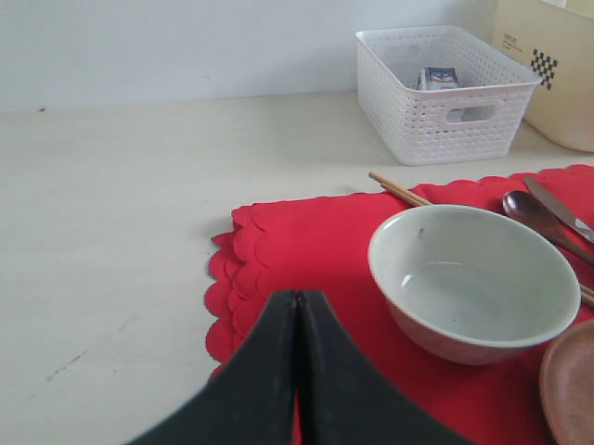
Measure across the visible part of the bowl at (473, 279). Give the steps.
Physical size ≈ 12.0 cm
Edge pixels: (392, 317), (547, 240)
Size in the image = sqrt((547 - 392)^2 + (317 - 240)^2) = 173 px
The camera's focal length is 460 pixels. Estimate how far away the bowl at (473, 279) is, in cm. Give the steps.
Depth = focal length * physical size / size in the image = 460 * 12.0 / 173 = 31.9 cm
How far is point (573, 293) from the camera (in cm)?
28.0
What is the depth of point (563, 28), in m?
0.486
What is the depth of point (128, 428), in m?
0.271
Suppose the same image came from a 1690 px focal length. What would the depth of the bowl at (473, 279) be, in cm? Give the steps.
Depth = focal length * physical size / size in the image = 1690 * 12.0 / 173 = 117.2 cm
